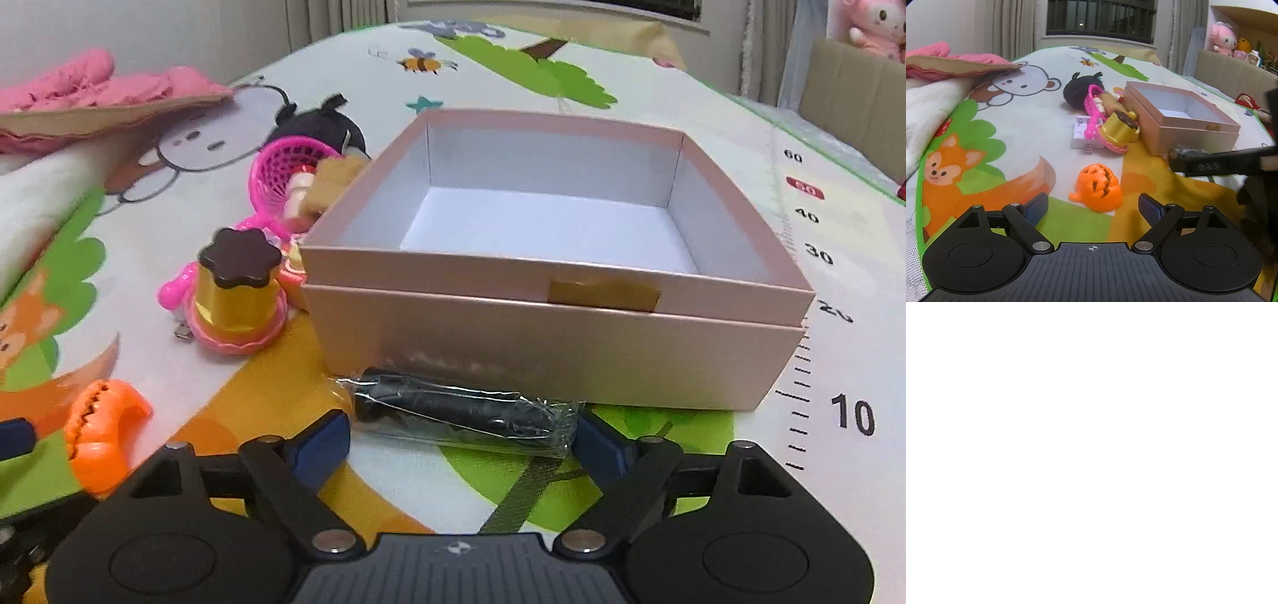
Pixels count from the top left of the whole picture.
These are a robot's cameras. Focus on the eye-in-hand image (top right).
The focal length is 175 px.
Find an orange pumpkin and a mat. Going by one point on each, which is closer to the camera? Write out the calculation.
Orange pumpkin: at (1098, 187), depth ~ 16.1 cm
Mat: at (1036, 120), depth ~ 31.0 cm
Compare the depths: 16.1 < 31.0
Closer to the camera: orange pumpkin
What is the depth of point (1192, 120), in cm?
22.7
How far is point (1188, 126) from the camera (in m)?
0.230
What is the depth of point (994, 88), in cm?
35.4
